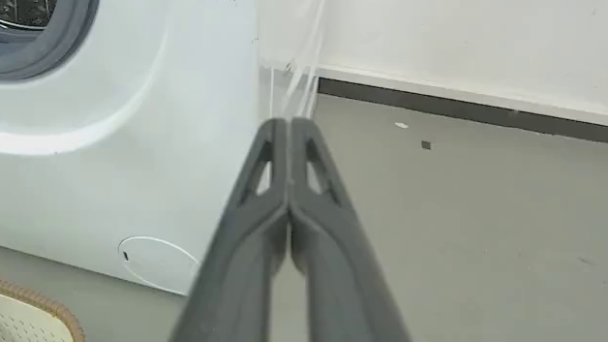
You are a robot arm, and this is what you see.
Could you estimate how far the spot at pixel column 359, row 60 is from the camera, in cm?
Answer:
91.2 cm
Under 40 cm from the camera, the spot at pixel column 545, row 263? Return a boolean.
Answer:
false
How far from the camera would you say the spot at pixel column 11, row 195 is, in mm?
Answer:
554 mm
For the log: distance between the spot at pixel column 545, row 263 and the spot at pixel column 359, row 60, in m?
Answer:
0.461 m
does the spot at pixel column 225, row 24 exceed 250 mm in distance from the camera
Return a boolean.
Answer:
true
